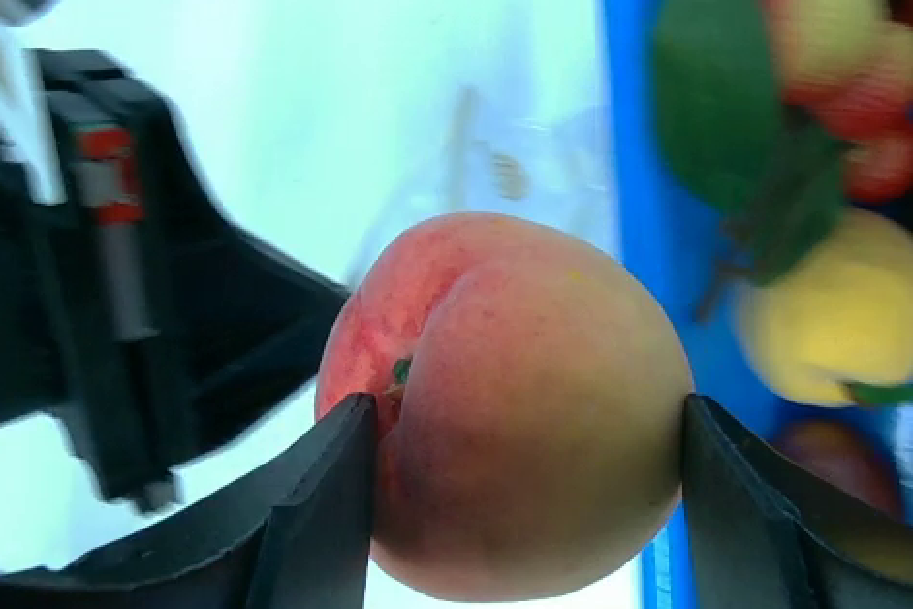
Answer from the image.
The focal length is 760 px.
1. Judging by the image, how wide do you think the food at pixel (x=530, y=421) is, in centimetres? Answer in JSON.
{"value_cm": 7}
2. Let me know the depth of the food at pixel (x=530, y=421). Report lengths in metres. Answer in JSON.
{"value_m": 0.12}
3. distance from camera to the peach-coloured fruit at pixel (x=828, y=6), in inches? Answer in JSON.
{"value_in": 8}
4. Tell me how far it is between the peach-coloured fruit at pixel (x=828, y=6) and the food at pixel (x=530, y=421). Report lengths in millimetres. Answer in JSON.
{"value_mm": 153}
